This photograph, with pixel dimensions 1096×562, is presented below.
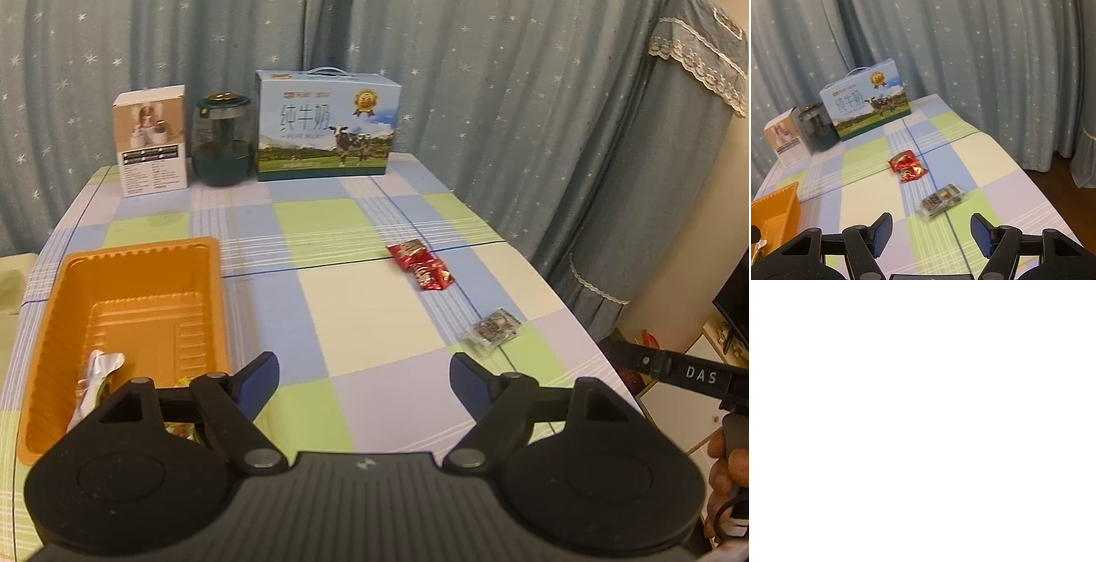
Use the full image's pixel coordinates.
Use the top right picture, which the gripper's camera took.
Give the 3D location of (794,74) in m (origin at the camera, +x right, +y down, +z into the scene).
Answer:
(-0.576, -0.311, 0.777)

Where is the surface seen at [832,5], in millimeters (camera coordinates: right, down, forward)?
(-350, -534, 632)

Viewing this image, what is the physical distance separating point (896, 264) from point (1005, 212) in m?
0.197

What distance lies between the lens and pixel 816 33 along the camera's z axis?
65.9 cm

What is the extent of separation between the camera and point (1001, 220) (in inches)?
11.84

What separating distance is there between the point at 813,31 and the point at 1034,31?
1.002m

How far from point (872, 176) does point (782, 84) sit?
66.2 cm

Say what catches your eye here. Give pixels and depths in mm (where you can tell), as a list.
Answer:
- red packets [907, 167]: 472 mm
- clear-wrapped snack [942, 202]

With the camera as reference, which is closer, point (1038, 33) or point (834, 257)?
point (834, 257)

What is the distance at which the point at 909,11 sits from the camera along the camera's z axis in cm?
75.3

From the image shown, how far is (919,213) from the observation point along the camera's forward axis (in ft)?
1.202

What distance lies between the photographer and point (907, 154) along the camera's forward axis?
0.494 meters

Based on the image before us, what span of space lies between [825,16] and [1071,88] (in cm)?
133.9

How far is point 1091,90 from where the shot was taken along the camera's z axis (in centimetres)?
86.1

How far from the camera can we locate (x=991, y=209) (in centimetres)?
32.6

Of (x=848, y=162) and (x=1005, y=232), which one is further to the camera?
(x=848, y=162)

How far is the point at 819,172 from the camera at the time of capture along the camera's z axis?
59.2 cm

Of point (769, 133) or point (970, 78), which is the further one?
point (970, 78)
